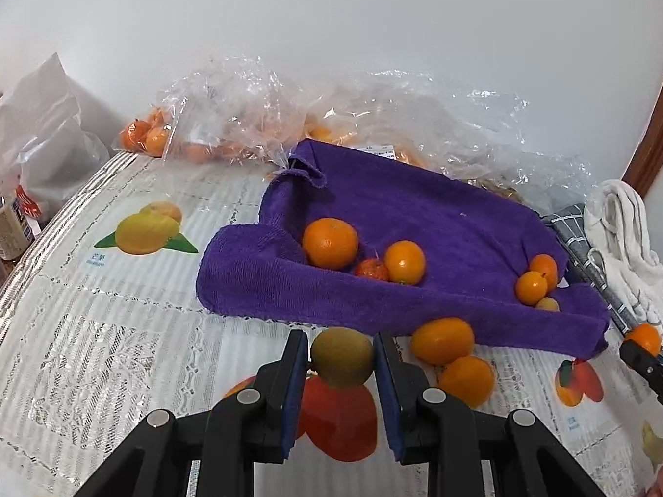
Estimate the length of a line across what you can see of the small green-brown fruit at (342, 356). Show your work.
True span ≈ 2.4 cm
Edge pixels: (342, 327), (342, 387)
Span in the image = 387 - 327 = 60 px
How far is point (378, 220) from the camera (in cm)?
28.4
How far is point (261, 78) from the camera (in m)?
0.29
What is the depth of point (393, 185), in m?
0.34
